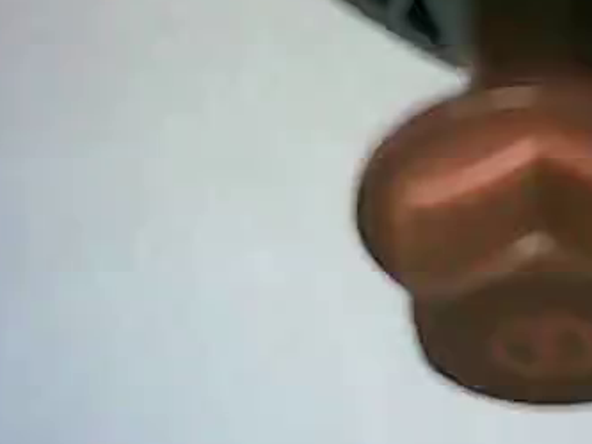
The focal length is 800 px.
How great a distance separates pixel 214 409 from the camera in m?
0.286

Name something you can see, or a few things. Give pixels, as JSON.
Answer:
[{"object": "bolt", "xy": [548, 235]}]

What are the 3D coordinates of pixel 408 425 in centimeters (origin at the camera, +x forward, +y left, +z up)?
(27.3, -3.8, -6.9)

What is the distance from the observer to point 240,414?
28.4 centimetres

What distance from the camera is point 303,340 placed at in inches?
11.02

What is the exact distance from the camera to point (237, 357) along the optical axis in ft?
0.933

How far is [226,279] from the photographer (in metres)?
0.285

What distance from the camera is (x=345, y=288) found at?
277 millimetres

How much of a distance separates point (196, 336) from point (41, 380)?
0.197ft

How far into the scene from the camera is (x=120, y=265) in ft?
0.960

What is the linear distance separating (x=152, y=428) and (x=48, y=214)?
8.6 cm

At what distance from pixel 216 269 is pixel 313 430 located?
0.066 m

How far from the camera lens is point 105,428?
11.55 inches

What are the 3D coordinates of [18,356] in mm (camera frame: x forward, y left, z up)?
(299, 100, -49)
